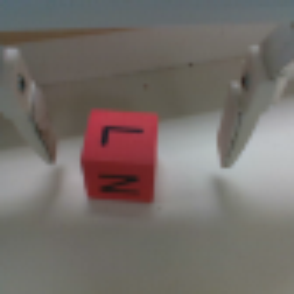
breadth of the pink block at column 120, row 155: 1.3 in
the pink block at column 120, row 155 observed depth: 6.6 in
